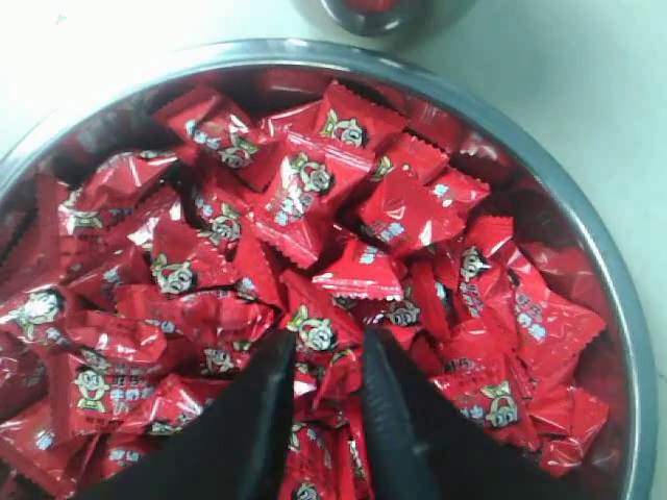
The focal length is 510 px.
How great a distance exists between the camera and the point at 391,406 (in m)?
0.096

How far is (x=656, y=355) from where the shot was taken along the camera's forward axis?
19.5cm

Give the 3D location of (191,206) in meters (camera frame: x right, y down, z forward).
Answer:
(-0.050, -0.008, 0.185)

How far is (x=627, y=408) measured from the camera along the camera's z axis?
159mm

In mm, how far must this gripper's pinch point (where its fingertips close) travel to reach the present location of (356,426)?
71

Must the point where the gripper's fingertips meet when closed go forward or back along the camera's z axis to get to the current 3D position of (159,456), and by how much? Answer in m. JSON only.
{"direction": "back", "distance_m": 0.051}

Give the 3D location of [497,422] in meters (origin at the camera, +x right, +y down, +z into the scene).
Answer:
(0.052, 0.061, 0.162)

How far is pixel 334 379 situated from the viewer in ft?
0.518

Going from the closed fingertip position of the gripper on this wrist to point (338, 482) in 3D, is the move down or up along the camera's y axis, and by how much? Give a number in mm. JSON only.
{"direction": "down", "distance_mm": 54}

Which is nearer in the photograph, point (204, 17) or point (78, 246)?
point (78, 246)

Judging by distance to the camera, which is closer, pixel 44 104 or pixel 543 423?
pixel 543 423

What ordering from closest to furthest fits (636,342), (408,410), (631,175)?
1. (408,410)
2. (636,342)
3. (631,175)

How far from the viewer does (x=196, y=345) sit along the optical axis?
0.173 m

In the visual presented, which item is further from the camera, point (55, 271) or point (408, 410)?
point (55, 271)

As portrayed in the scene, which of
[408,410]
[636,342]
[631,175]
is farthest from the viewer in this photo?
[631,175]

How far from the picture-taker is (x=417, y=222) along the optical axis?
162 millimetres

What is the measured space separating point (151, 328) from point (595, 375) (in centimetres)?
14.5

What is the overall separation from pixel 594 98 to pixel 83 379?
207mm

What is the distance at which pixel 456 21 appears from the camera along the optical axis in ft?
0.643

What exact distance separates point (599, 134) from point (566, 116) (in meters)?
0.014

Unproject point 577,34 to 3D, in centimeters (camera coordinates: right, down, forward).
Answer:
(9.2, -7.2, 19.4)

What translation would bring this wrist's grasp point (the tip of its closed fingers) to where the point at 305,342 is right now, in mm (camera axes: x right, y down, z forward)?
(-8, 4, 41)

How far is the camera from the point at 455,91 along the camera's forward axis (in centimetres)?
16.0

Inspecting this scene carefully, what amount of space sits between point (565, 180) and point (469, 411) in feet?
0.333

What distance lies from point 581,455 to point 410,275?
0.264 feet

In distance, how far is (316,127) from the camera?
0.559ft

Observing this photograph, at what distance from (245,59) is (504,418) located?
0.139 m
